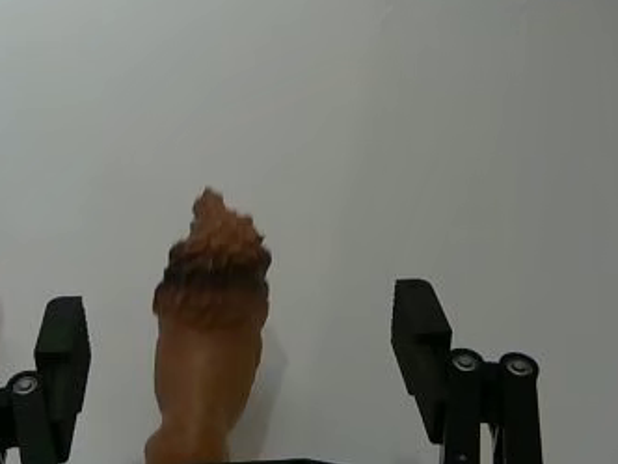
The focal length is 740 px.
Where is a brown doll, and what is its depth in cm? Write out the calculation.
Location: (211, 297)
Edges: (159, 331), (261, 338)
Size in the image = √((261 − 159)² + (338 − 331)²) = 102 px
Real size ≈ 2.9 cm
Depth = focal length × real size / size in the image = 740 × 2.9 / 102 = 21.0 cm
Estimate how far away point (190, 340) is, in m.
0.198
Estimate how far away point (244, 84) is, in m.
0.355
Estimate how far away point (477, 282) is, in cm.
28.3
